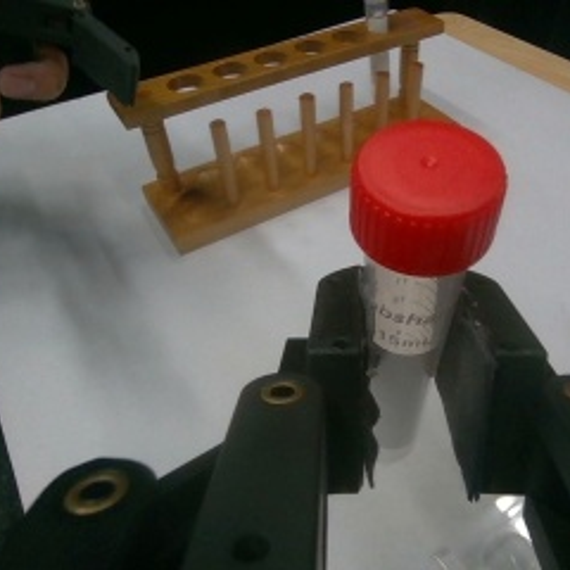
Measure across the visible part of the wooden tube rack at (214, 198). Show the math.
Actual size ≈ 19.6 cm
Opposite edges: (156, 170), (422, 68)
Size in the image = √((422 − 156)² + (170 − 68)²) = 285 px
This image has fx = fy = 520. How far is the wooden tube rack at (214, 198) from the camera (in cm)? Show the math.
Depth = focal length × actual size ÷ size in the image = 520 × 19.6 ÷ 285 = 35.8 cm
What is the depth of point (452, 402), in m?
0.090
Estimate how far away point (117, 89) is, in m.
0.241
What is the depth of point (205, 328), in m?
0.292
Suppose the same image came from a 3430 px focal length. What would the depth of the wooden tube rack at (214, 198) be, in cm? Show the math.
Depth = focal length × actual size ÷ size in the image = 3430 × 19.6 ÷ 285 = 235.9 cm
